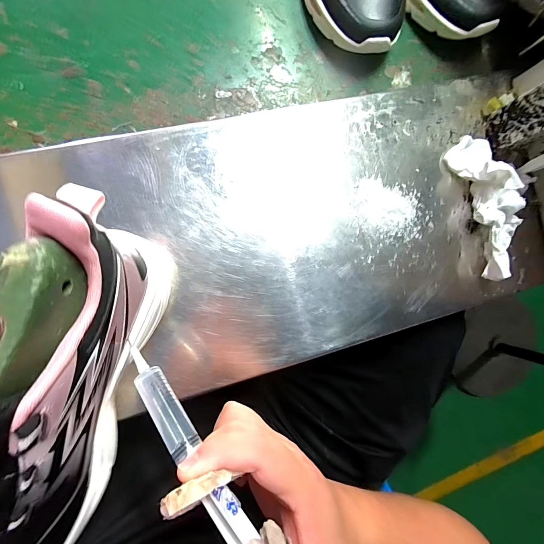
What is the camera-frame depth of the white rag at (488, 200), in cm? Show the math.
Opposite edges: (461, 139), (511, 275)
Physical span parallel to the image plane ≈ 14.4 cm
Span in the image = √((511 − 461)² + (275 − 139)²) = 145 px
Focal length ≈ 290 px
Depth = focal length × physical span / span in the image = 290 × 14.4 / 145 = 28.8 cm
